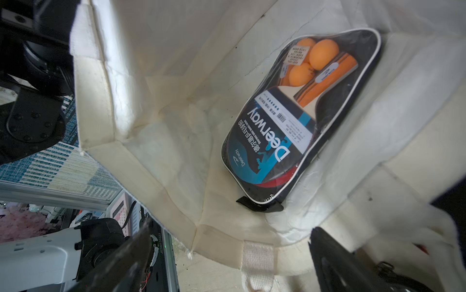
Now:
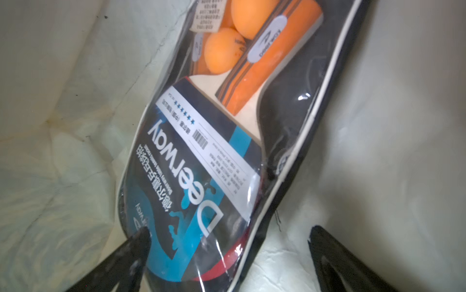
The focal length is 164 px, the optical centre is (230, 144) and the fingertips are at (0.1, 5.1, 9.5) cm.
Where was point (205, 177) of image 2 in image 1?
[282, 135]
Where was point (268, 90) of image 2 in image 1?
[323, 96]
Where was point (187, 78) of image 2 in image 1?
[277, 87]
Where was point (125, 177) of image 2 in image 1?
[229, 136]
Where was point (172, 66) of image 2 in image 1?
[267, 79]
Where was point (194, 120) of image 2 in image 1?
[279, 108]
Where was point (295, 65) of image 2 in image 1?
[338, 86]
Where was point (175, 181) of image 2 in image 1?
[263, 137]
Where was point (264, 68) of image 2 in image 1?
[323, 86]
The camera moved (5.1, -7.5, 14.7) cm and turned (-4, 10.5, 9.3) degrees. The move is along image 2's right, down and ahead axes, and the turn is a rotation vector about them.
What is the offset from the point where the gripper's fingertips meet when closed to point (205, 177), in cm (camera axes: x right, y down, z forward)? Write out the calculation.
Same point in image 1: (282, 135)
Lens distortion: small, but non-square pixels can throw off triangulation
Estimated depth ~ 12.7 cm
Right of the camera ~ -1.9 cm
Down from the camera ~ 2.3 cm
Offset = (right, down, depth) - fingertips = (-1.9, 2.3, 12.7) - (0.1, 5.1, 9.5) = (-2.0, -2.8, 3.2) cm
Between the fingers? no
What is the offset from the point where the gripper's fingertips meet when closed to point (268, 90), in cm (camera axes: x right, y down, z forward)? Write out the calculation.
Same point in image 1: (323, 96)
Lens distortion: small, but non-square pixels can throw off triangulation
Estimated depth ~ 10.6 cm
Right of the camera ~ 2.5 cm
Down from the camera ~ -3.3 cm
Offset = (right, down, depth) - fingertips = (2.5, -3.3, 10.6) - (0.1, 5.1, 9.5) = (2.4, -8.4, 1.1) cm
Between the fingers? no
